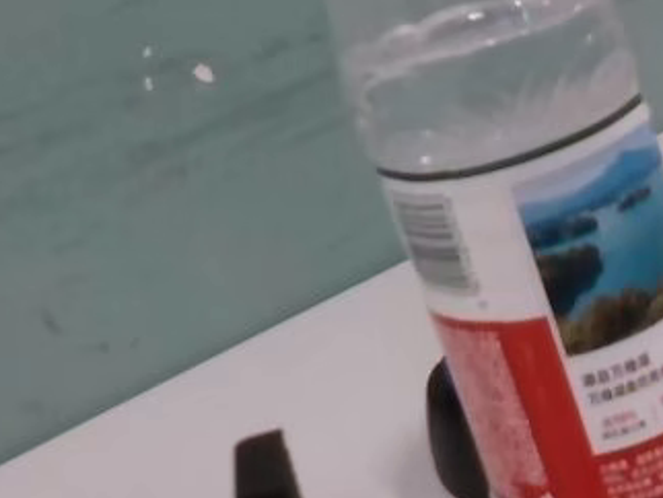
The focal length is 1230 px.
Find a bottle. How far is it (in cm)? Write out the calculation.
Pixel: (486, 64)
Endpoints: (366, 148), (632, 60)
Apparent span = sqrt((632 - 366)^2 + (148 - 60)^2) = 280 px
Actual span: about 6.1 cm
Distance from the camera = focal length * actual span / apparent span = 1230 * 6.1 / 280 = 26.8 cm
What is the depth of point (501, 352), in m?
0.28
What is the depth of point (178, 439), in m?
0.50
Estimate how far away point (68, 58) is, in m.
0.54
